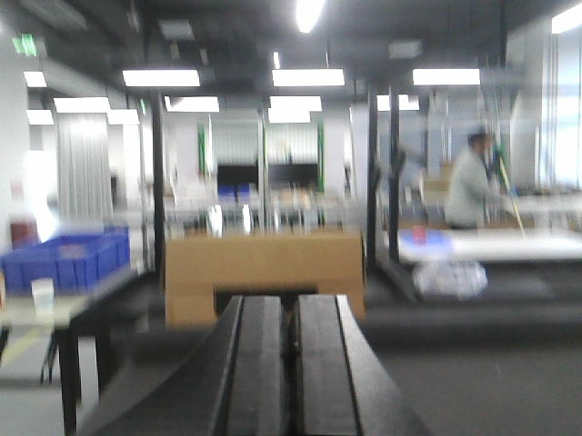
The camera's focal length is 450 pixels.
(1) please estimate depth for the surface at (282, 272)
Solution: 1023 mm
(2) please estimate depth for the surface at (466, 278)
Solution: 1718 mm
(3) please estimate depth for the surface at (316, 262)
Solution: 1026 mm
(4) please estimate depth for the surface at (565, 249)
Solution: 2197 mm
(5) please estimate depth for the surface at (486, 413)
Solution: 790 mm
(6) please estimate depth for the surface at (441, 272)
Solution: 1753 mm
